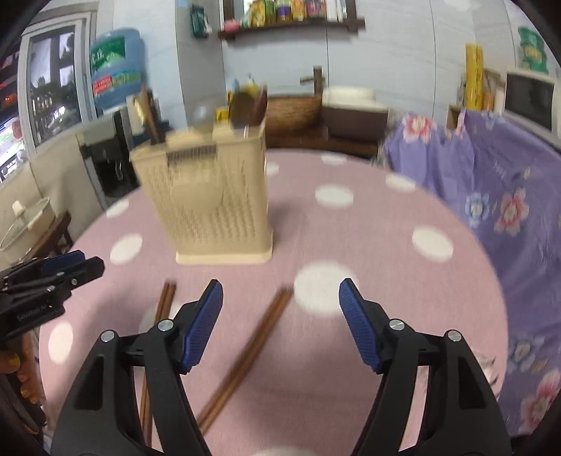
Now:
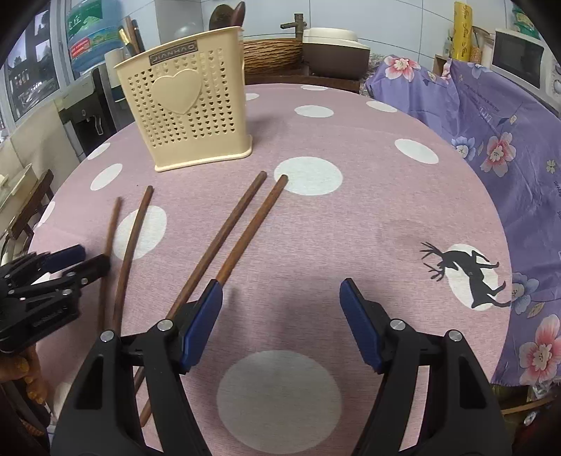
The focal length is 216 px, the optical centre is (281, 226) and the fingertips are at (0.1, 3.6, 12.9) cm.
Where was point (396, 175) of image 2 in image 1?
[410, 283]
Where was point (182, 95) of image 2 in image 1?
[203, 199]
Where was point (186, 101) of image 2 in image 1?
[207, 205]
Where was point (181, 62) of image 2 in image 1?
[201, 165]
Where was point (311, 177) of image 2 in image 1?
[328, 292]
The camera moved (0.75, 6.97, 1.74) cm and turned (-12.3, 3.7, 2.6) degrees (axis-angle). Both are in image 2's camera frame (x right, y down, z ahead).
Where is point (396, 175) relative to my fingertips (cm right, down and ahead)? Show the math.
Match in image 1: (410, 283)
Lens distortion: too large to triangulate
Depth ≈ 21.6 cm
Right of the camera ≈ 13.2 cm
Down from the camera ≈ -5.8 cm
Offset = (right, down, depth) − fingertips = (13.2, -5.8, 21.6) − (0.1, 3.6, 12.9) = (13.1, -9.4, 8.7) cm
Between the fingers? no
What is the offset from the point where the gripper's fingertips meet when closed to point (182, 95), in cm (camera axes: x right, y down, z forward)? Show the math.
Match in image 1: (203, 199)
Lens distortion: too large to triangulate
Depth ≈ 17.4 cm
Right of the camera ≈ -10.1 cm
Down from the camera ≈ -13.3 cm
Offset = (right, down, depth) − fingertips = (-10.1, -13.3, 17.4) − (0.1, 3.6, 12.9) = (-10.2, -16.9, 4.5) cm
Between the fingers? no
